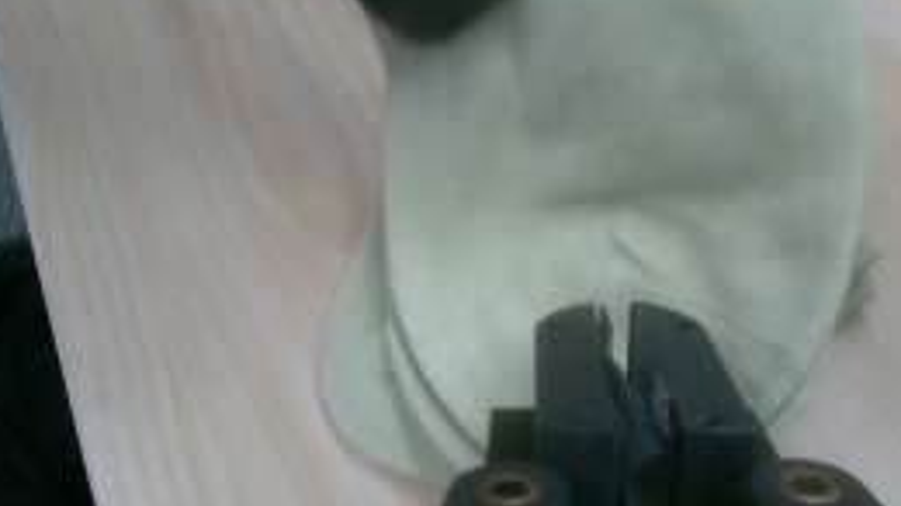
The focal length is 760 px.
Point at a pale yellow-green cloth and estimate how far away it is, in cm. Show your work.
Position in the image: (628, 126)
Edges: (378, 217), (862, 176)
Apparent size = √((862 − 378)² + (217 − 176)²) = 486 px
Real size ≈ 7.0 cm
Distance = focal length × real size ÷ apparent size = 760 × 7.0 ÷ 486 = 10.9 cm
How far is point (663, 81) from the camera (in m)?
0.098
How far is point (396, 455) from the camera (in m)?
0.127
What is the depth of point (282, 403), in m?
0.137
